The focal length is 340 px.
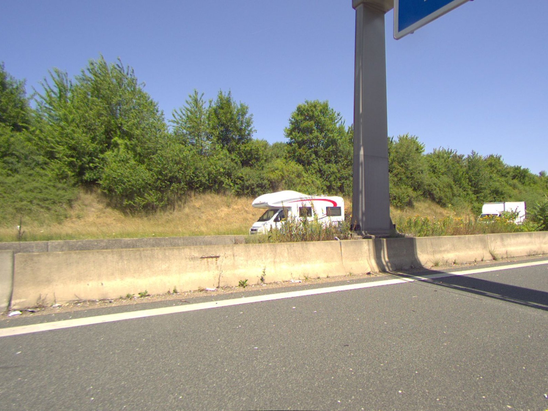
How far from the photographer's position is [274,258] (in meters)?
6.93

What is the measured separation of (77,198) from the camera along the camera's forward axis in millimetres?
27458

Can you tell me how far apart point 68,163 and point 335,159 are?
32.2 meters

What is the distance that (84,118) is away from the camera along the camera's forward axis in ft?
102

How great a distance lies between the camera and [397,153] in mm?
48820

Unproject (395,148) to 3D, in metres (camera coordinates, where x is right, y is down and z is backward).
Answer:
(18.05, -8.15, -49.60)

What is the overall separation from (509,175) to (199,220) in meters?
68.0

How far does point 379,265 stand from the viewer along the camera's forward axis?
816 centimetres

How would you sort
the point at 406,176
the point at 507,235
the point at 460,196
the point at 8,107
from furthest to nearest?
the point at 460,196 → the point at 406,176 → the point at 8,107 → the point at 507,235

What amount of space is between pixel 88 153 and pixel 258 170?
53.5 ft

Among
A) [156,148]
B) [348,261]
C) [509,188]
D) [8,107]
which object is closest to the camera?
[348,261]

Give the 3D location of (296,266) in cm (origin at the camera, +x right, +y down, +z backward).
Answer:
(49, 125, -711)

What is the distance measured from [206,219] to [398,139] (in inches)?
1415

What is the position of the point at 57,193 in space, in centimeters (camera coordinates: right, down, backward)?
(-1607, -86, -2551)

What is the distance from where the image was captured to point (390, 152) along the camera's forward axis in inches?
1961

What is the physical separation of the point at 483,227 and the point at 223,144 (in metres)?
31.7

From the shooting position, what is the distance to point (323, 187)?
4268 centimetres

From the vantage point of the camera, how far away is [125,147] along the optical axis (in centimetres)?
3075

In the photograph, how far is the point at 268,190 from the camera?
3808 centimetres

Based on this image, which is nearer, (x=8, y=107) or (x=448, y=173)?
(x=8, y=107)

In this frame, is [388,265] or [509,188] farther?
[509,188]

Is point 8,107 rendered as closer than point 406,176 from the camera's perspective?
Yes

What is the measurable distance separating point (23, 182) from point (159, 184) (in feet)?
34.5
